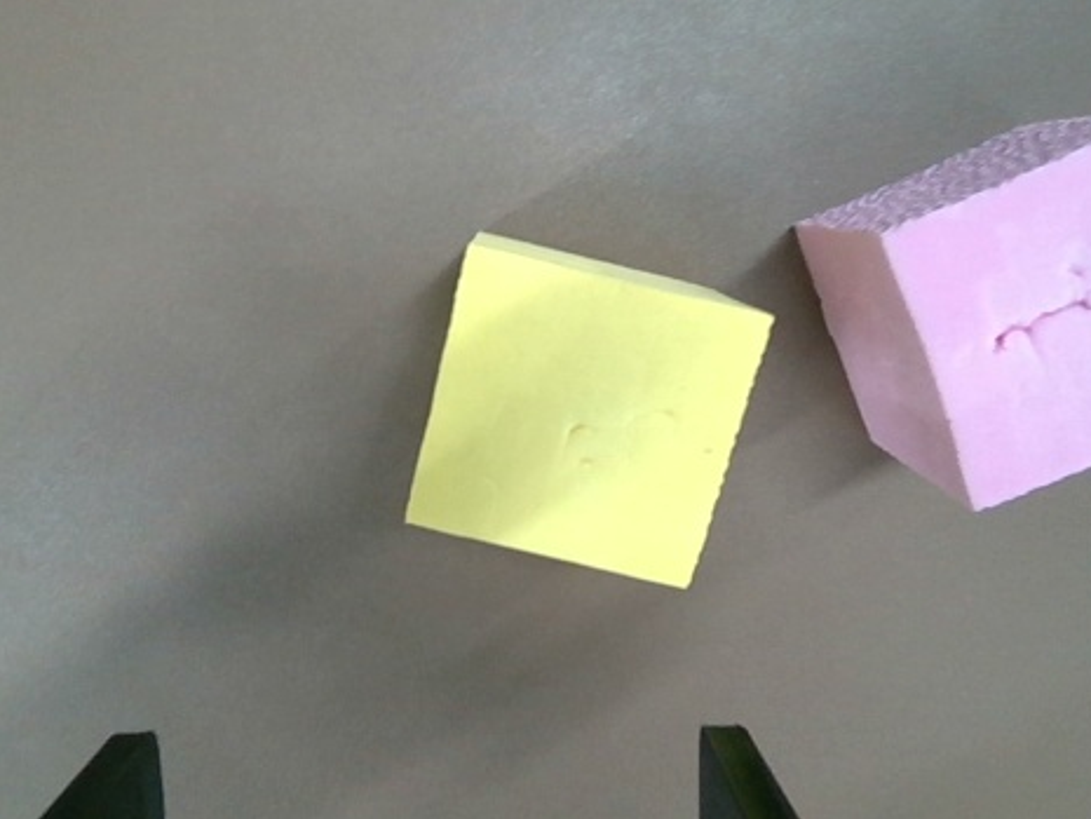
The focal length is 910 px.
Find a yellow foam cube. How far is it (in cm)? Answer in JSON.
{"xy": [592, 388], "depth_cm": 18.1}
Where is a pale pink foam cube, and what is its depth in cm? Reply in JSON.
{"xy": [1031, 306], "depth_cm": 17.6}
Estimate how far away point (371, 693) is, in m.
0.27
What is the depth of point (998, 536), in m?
0.25
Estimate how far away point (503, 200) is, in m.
0.23
